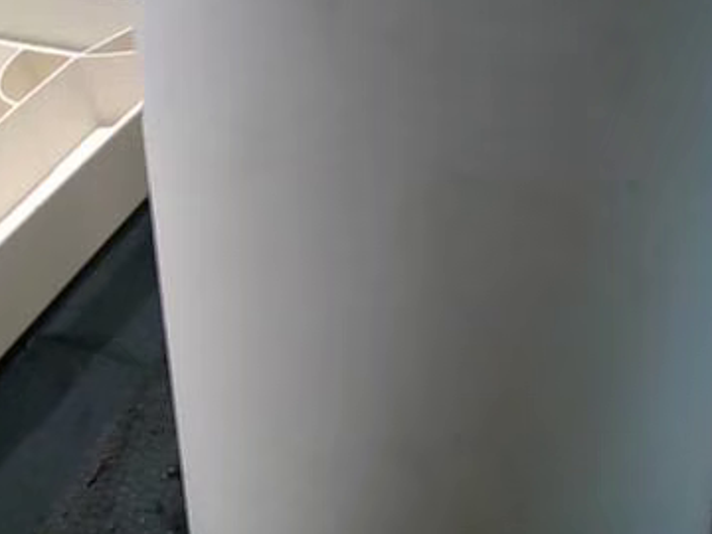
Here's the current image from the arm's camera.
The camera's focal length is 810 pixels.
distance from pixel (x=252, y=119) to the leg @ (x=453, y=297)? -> Approx. 1.8 cm.
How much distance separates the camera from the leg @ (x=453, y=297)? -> Approx. 5.3 cm.
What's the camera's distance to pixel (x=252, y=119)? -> Approx. 5.2 cm.
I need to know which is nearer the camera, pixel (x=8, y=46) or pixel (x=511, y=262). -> Pixel (x=511, y=262).
